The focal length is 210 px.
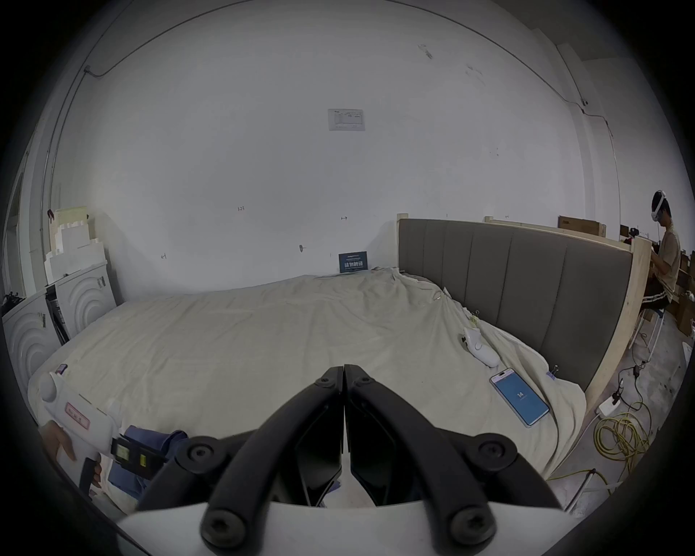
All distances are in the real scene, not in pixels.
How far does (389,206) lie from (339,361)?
102.5 centimetres

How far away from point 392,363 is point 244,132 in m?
1.368

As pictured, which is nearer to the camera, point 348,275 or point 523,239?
point 523,239

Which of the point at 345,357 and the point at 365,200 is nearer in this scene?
the point at 345,357

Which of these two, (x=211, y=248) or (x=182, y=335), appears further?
(x=211, y=248)

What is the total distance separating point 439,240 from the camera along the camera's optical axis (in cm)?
74.9

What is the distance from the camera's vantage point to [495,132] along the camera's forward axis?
1.156m

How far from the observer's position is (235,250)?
110.9cm

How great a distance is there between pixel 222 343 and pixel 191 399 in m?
0.236

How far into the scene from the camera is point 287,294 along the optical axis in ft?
3.017

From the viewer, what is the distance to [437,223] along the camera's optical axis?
75.9cm

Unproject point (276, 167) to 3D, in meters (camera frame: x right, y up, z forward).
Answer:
(-0.410, 0.640, 1.030)

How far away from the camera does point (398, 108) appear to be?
1025mm

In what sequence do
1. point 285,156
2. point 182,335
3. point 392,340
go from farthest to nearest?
point 285,156, point 182,335, point 392,340

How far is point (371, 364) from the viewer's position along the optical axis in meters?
0.450

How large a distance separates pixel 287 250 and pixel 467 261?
3.103 ft

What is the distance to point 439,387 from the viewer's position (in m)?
0.357

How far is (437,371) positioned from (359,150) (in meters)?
1.197

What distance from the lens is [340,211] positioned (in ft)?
3.845

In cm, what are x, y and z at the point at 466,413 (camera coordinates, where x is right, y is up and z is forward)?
(21.6, -24.7, 28.2)

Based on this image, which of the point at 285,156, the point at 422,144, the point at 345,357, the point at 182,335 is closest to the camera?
the point at 345,357

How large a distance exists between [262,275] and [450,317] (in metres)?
1.040

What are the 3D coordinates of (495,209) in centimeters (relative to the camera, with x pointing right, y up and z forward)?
(121.9, 56.9, 135.8)
